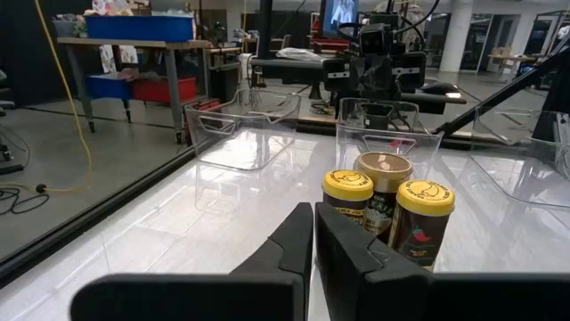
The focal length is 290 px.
the lid seen at (426, 197) width: 2 inches
the lid seen at (426, 197) camera range: 10 inches
depth reading for the tan-lidded jar seen at (386, 168): 12 inches
the yellow-lidded spice jar seen at (347, 185) depth (from camera): 10 inches
